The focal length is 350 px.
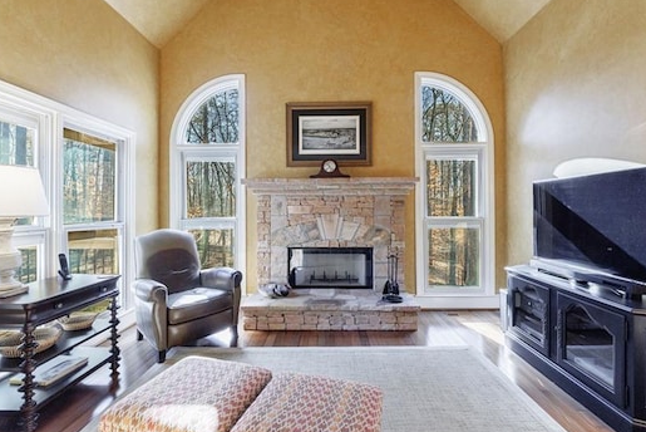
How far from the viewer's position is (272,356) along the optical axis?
9.90 feet

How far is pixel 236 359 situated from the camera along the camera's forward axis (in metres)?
2.94

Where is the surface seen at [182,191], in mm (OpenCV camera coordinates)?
(-1837, -321, 4540)

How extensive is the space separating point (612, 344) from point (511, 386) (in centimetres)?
72

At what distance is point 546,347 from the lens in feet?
8.64

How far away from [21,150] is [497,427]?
3.80m

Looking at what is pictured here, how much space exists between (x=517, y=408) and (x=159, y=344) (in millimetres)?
2647

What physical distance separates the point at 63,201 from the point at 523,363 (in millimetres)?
4143

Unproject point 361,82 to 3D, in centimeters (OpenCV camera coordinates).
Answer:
(49, -168, 430)

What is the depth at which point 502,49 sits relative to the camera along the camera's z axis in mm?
4269

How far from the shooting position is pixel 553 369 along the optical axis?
255 centimetres

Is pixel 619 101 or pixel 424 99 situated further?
pixel 424 99

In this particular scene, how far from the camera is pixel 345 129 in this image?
169 inches

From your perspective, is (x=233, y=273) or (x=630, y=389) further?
(x=233, y=273)

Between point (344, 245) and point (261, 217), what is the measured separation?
41.8 inches

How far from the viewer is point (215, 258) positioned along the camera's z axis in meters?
4.54

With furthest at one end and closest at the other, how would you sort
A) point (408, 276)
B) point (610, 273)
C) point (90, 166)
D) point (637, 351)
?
point (408, 276), point (90, 166), point (610, 273), point (637, 351)

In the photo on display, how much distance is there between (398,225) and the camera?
417cm

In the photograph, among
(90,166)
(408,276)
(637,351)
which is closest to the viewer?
(637,351)

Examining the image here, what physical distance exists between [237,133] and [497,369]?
3788mm

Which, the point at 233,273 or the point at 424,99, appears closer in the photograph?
the point at 233,273

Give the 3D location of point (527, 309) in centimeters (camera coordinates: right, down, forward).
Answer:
(176, 80, 296)

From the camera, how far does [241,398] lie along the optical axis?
5.03 ft
